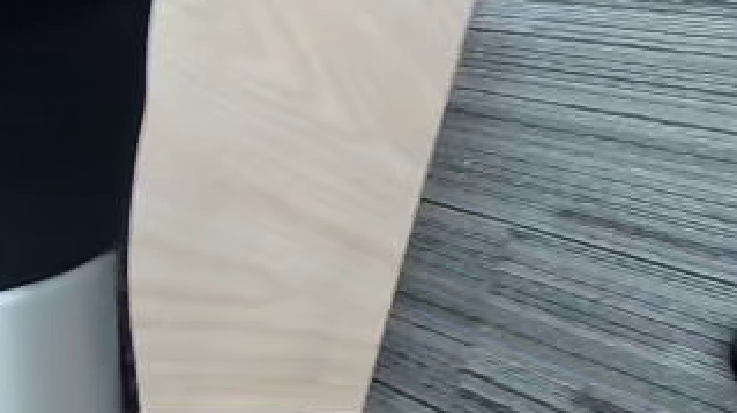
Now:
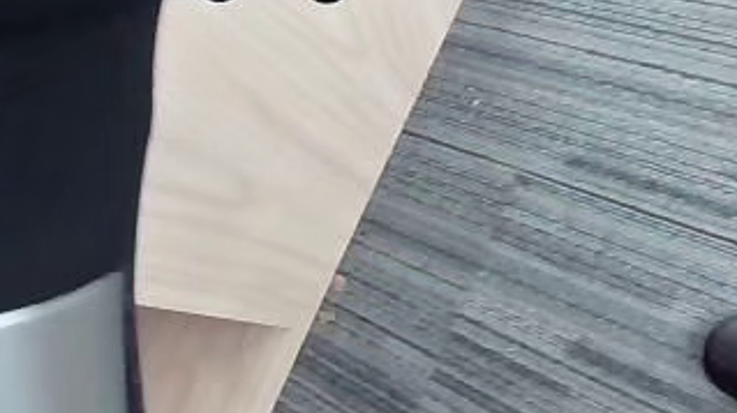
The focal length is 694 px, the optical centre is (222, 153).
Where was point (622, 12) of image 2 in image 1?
[599, 66]
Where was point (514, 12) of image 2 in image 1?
[497, 74]
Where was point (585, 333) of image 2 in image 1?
[588, 381]
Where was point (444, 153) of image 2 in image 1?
[441, 213]
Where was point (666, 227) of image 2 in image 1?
[657, 271]
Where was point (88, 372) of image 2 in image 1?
on the gripper
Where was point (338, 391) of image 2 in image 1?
out of view
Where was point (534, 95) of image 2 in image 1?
[522, 149]
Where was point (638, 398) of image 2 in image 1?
out of view
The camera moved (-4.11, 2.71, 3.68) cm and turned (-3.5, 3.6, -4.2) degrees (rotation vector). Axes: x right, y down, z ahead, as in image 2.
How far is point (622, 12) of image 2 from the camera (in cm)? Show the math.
Match in image 1: (599, 66)
Lens distortion: small
Without the rotation = (599, 66) rotated by (3.5, -3.6, 4.2) degrees = (554, 52)
Disparity in x = 554 - 622 = -68 px
Pixels from centre = 554 - 222 = 332 px
Depth = (focal length * move right - pixels from centre * move ahead) / disparity = (694 * (-4.11) - 332 * 3.68) / (-68) = (-2852.34 - 1221.76) / (-68) = -4074.1 / (-68) = 59.9 cm
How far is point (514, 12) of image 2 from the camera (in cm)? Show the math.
Match in image 1: (497, 74)
Lens distortion: small
Without the rotation = (497, 74) rotated by (3.5, -3.6, 4.2) degrees = (456, 52)
Disparity in x = 456 - 514 = -58 px
Pixels from centre = 456 - 222 = 234 px
Depth = (focal length * move right - pixels from centre * move ahead) / disparity = (694 * (-4.11) - 234 * 3.68) / (-58) = (-2852.34 - 861.12) / (-58) = -3713.46 / (-58) = 64.0 cm
